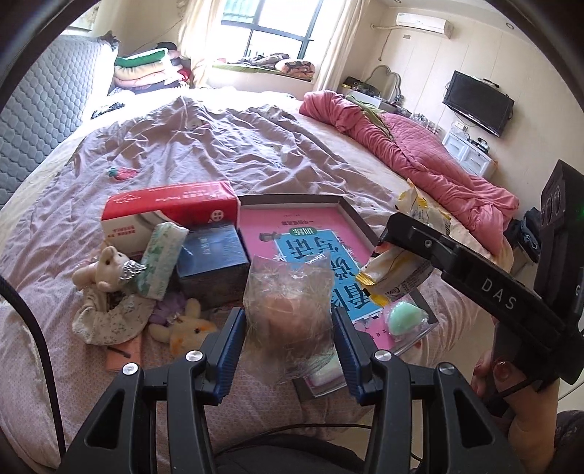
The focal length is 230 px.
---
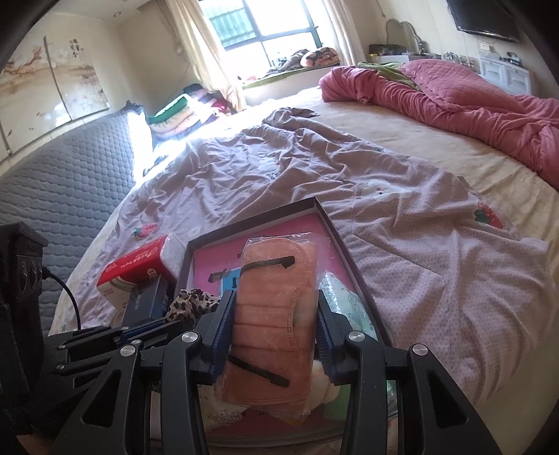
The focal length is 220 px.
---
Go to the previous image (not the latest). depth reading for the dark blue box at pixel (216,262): 217 mm.
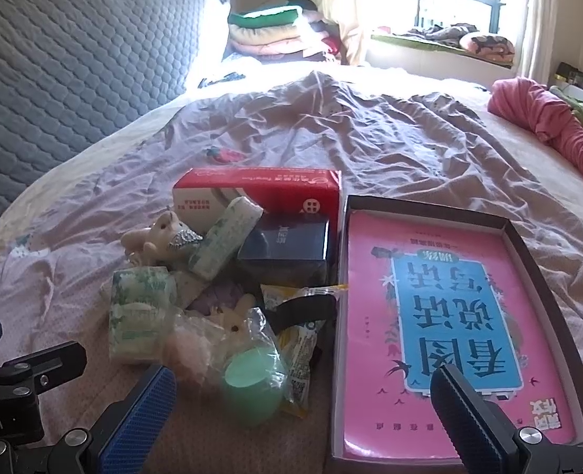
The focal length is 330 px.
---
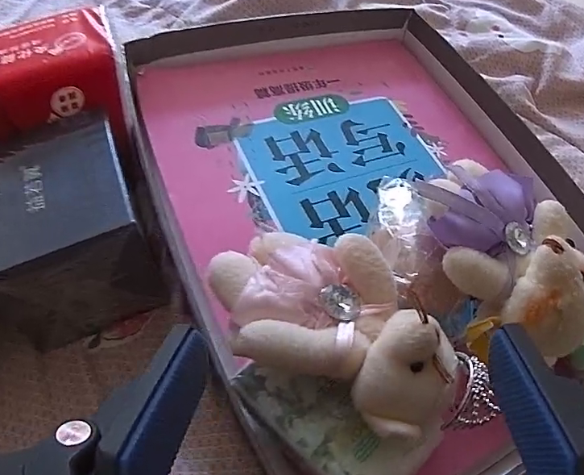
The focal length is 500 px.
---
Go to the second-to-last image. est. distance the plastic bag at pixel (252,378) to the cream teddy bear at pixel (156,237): 157 mm.
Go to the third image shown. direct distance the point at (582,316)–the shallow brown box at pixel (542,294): 77 mm.
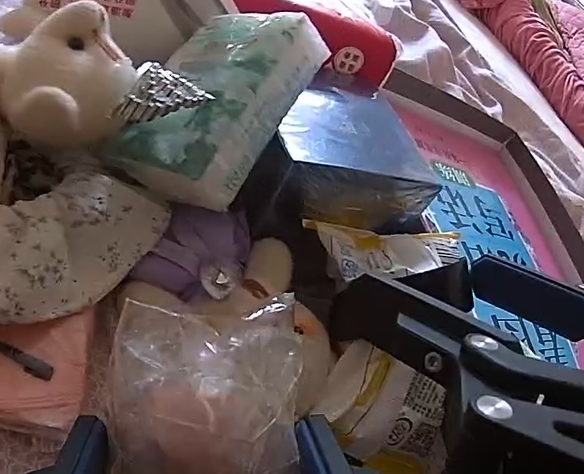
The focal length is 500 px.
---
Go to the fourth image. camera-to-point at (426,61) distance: 350 mm.
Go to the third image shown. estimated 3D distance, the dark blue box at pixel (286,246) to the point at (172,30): 1285 mm.
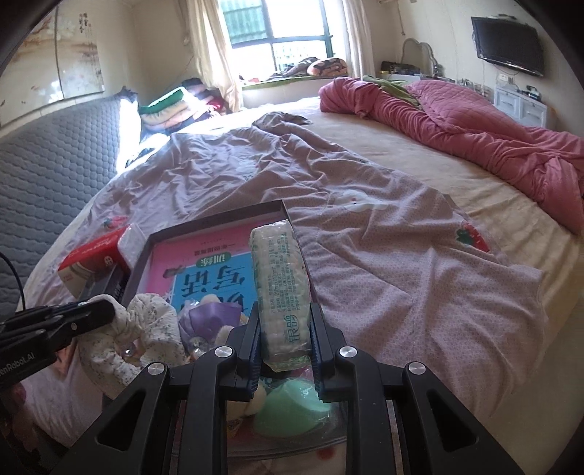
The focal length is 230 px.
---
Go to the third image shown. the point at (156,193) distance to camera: 477 mm.
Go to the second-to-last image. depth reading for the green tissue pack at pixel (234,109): 146 mm.
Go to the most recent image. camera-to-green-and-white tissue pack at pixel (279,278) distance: 109 mm.
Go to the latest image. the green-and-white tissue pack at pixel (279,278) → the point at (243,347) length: 39 mm.
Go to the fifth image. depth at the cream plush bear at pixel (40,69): 116 mm.
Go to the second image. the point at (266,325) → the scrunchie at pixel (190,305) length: 93 mm.
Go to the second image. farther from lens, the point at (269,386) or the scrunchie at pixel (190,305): The scrunchie at pixel (190,305).
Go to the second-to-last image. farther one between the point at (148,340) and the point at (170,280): The point at (170,280).
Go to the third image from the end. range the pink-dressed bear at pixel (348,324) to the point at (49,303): 125 mm.
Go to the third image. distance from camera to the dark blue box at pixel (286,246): 273 mm.
